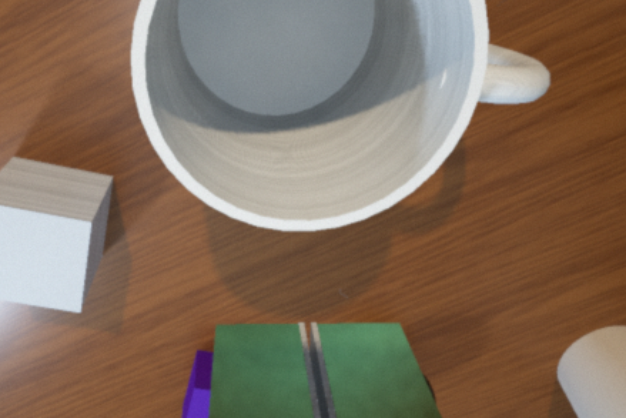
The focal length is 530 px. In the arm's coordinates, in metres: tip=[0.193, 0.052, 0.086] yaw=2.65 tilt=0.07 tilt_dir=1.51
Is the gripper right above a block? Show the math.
Block: pixel (39, 234)
Spot straight below the gripper: (258, 111)
Gap right in the picture ≈ -0.084 m
Gap up in the picture ≈ -0.035 m
Picture right, in the arm's axes = (cos(yaw), sin(yaw)) = (cos(2.65), sin(2.65)) = (-0.882, 0.472)
Picture up, in the arm's axes = (-sin(yaw), cos(yaw)) = (-0.472, -0.882)
Move = gap right × picture right + gap up × picture up = -0.084 × (-0.882, 0.472) + (-0.035) × (-0.472, -0.882) = (0.091, -0.009) m
Goal = tip + move = (0.193, 0.052) + (0.091, -0.009) = (0.284, 0.043) m
Length of the move = √(0.091² + (-0.009)²) = 0.091 m
Lined up (within 0.02 m)? 0.091 ≥ 0.02, so no
